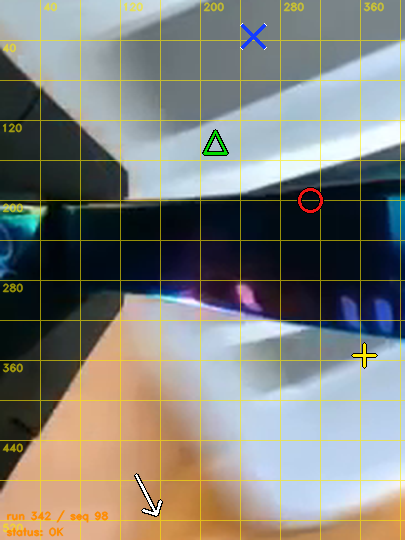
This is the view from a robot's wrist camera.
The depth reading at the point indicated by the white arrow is 31.7 cm.
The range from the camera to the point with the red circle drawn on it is 6.9 cm.
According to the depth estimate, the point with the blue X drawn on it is 19.2 cm from the camera.
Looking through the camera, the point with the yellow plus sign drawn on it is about 28.8 cm away.
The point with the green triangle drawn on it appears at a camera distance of 20.7 cm.
